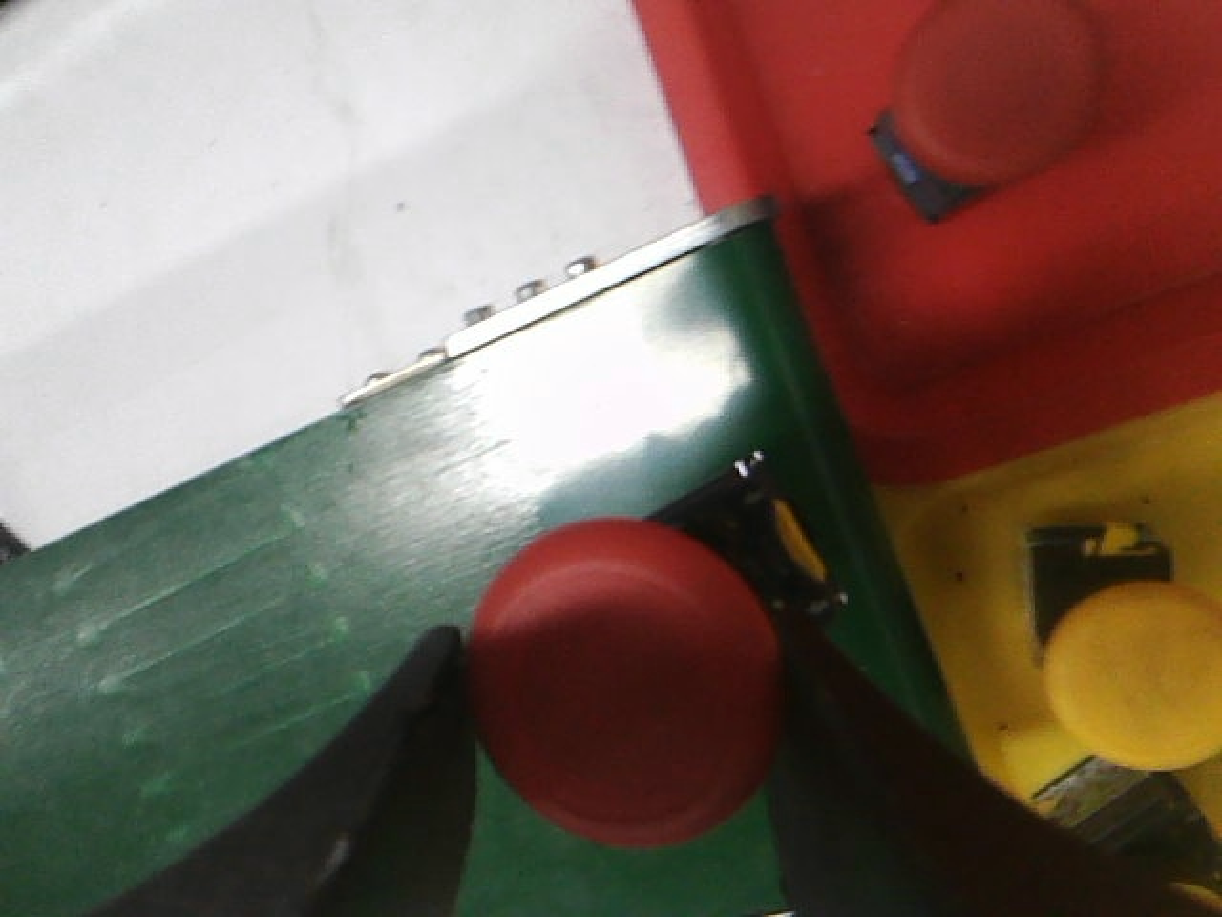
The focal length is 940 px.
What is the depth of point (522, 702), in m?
0.107
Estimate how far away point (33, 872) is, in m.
0.276
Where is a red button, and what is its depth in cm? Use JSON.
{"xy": [625, 660], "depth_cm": 10.5}
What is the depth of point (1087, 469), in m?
0.253
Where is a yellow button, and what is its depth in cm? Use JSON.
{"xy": [1135, 650], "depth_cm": 18.7}
